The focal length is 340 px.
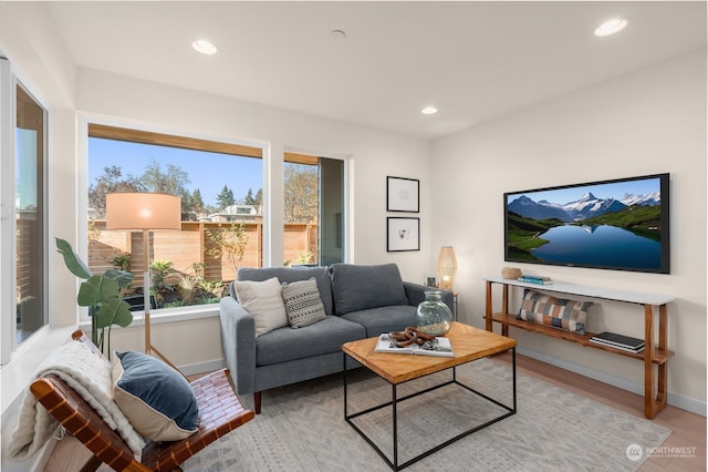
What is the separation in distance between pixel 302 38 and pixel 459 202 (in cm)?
269

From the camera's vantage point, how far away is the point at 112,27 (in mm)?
2145

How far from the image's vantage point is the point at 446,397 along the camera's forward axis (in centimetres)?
257

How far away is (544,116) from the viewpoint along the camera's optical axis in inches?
131

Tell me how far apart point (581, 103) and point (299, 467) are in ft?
11.7

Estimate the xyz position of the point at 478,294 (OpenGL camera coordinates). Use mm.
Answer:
(1444, -674, -3965)

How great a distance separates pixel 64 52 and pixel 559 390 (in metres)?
4.35

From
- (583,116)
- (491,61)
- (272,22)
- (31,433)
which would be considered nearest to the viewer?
(31,433)

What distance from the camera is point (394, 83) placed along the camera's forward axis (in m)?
2.95

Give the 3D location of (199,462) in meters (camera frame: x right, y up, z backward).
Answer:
(-0.85, -1.25, -1.89)

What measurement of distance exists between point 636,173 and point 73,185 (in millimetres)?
4372

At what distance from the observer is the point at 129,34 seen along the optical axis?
7.30 ft

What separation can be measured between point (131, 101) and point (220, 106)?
71 centimetres

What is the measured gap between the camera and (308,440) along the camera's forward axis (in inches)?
81.3

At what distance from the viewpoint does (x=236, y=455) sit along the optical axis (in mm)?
1935

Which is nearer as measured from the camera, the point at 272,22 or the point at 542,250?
the point at 272,22

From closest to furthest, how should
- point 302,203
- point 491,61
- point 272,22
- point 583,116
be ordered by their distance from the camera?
point 272,22 < point 491,61 < point 583,116 < point 302,203

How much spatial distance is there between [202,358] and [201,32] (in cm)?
260

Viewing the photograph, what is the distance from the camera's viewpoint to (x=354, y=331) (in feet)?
9.12

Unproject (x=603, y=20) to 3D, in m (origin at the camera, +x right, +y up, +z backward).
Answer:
(1.51, 1.30, -2.06)

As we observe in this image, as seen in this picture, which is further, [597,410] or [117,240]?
[117,240]

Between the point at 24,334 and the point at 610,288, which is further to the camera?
the point at 610,288

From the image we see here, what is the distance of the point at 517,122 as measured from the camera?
11.7ft
